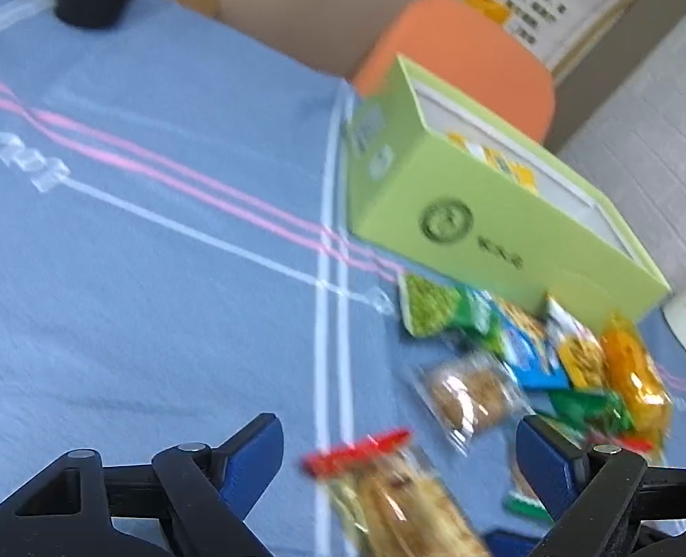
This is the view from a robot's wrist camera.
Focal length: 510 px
Depth-wise, of point (x=180, y=175) and point (x=325, y=411), the nearer is point (x=325, y=411).
Depth-wise, of point (x=37, y=235) and point (x=226, y=193), the nearer is point (x=37, y=235).
Depth-wise, of point (x=277, y=244) and point (x=304, y=406), the nearer is point (x=304, y=406).
The estimated depth of point (x=685, y=300) from the camera is sixty-three centimetres.
Measured in 3D, the distance from point (x=325, y=411) to point (x=685, y=300) is sixty-six centimetres.
